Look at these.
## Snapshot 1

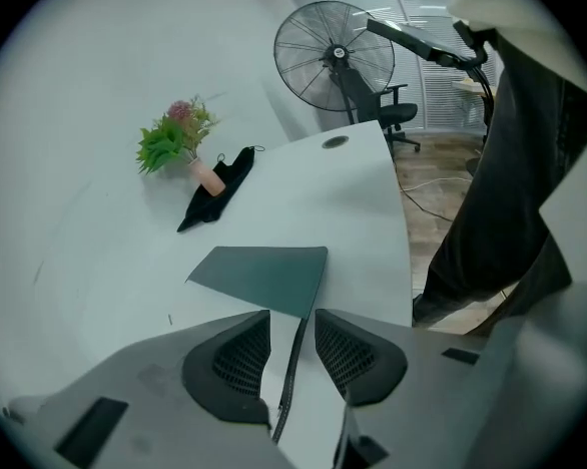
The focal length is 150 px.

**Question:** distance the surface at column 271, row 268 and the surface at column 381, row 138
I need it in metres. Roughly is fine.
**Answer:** 0.32 meters

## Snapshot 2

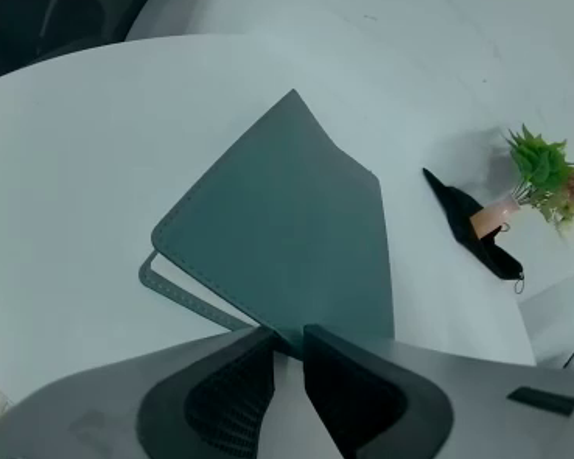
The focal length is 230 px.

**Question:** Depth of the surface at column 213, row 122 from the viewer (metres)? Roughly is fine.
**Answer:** 0.19 meters

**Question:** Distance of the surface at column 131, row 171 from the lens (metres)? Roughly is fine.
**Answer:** 0.12 meters

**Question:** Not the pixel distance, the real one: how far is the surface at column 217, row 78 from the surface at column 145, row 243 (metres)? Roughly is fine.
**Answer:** 0.22 meters

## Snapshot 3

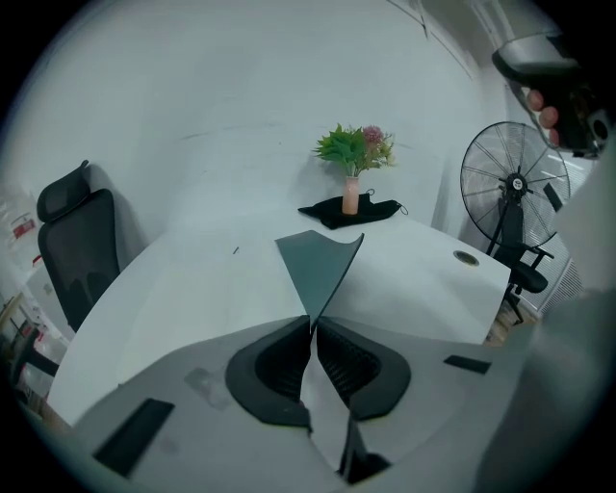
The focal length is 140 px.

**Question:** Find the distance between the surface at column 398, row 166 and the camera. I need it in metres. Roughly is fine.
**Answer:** 0.62 meters

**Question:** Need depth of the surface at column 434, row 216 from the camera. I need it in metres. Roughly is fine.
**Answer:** 0.91 meters

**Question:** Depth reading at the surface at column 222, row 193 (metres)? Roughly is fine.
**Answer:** 0.44 meters

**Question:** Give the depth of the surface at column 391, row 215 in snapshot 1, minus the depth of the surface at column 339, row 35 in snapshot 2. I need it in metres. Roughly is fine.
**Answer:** -0.23 meters

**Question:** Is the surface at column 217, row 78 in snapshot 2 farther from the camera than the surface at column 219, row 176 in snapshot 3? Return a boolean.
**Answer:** False

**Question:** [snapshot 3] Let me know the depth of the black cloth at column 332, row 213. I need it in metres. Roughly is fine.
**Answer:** 0.43 meters

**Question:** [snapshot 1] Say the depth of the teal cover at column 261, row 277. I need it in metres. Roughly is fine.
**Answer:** 0.18 meters

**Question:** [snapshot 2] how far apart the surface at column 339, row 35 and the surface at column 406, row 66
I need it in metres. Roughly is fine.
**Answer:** 0.15 meters

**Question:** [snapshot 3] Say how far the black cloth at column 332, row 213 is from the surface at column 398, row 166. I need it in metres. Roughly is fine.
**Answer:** 0.51 meters

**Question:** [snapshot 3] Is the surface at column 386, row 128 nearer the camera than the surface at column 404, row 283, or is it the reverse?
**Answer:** The surface at column 404, row 283

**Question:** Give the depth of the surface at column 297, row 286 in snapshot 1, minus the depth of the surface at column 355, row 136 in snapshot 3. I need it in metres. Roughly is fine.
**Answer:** -0.23 meters

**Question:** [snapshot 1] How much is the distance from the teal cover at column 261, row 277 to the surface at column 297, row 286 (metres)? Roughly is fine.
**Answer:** 0.05 meters

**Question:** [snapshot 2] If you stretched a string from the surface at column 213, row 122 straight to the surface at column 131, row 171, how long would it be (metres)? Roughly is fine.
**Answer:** 0.09 meters

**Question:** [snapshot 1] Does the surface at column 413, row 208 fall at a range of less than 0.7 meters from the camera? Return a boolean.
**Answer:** False

